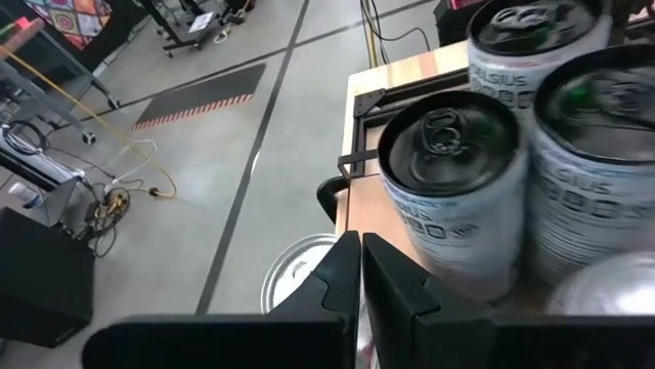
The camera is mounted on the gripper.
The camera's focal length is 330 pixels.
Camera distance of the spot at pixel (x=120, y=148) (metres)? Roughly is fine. Approximately 2.96 m.
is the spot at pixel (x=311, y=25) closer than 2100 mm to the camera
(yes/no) No.
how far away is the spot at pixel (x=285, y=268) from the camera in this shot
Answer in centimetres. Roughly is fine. Maybe 17 cm.
